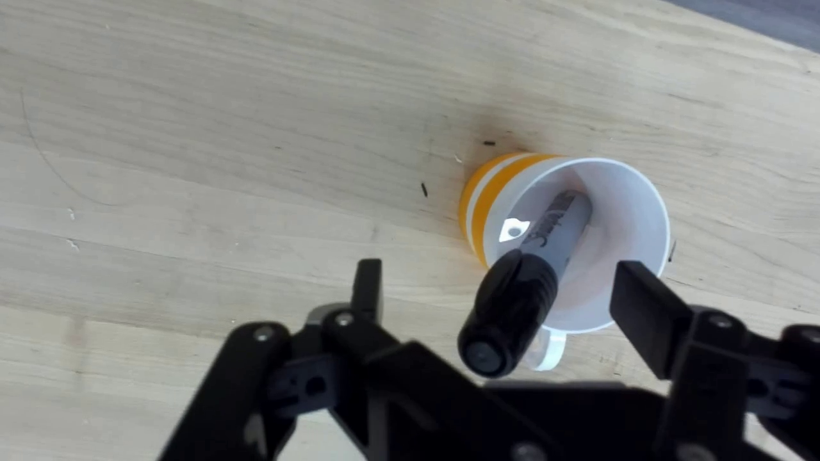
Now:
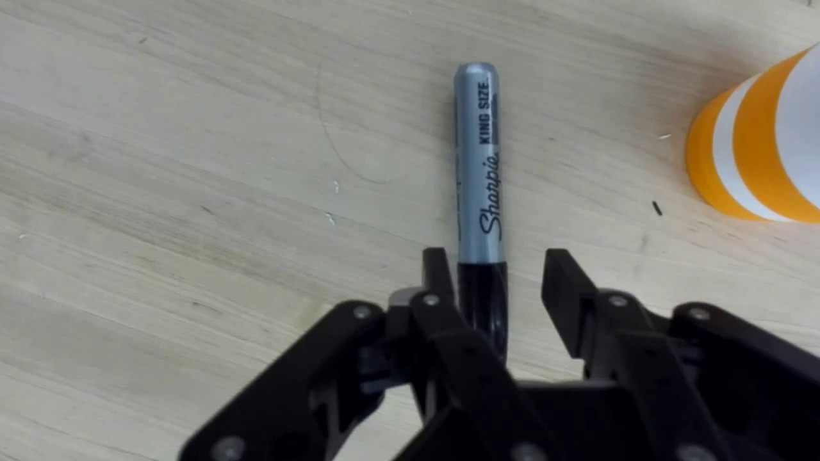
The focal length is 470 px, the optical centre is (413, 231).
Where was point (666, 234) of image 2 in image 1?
[393, 223]
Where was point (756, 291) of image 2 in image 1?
[472, 262]
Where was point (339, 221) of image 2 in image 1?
[83, 245]
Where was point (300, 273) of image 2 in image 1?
[55, 296]
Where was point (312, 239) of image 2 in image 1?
[59, 265]
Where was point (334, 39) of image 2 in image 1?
[30, 62]
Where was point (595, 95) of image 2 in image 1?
[314, 102]
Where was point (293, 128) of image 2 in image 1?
[10, 159]
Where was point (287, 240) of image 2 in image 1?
[34, 268]
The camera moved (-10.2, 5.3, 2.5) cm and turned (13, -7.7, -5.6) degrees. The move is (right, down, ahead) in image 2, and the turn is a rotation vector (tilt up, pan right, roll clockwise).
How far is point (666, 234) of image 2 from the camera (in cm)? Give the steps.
Match in image 1: (393, 223)
Lens distortion: small
With the camera's turn undone = (393, 223) rotated by (-13, 7.7, 5.6) degrees = (452, 332)
Disparity in x = 452 - 666 = -214 px
Pixels from centre = 452 - 413 = 39 px
Depth = (focal length × move right - pixels from centre × move ahead) / disparity = (470 × (-10.2) - 39 × 2.5) / (-214) = (-4794 - 97.5) / (-214) = -4891.5 / (-214) = 22.9 cm
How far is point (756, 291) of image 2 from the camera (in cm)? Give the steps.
Match in image 1: (472, 262)
Lens distortion: small
With the camera's turn undone = (472, 262) rotated by (-13, 7.7, 5.6) degrees = (533, 384)
Disparity in x = 533 - 756 = -223 px
Pixels from centre = 533 - 413 = 120 px
Depth = (focal length × move right - pixels from centre × move ahead) / disparity = (470 × (-10.2) - 120 × 2.5) / (-223) = (-4794 - 300) / (-223) = -5094 / (-223) = 22.8 cm
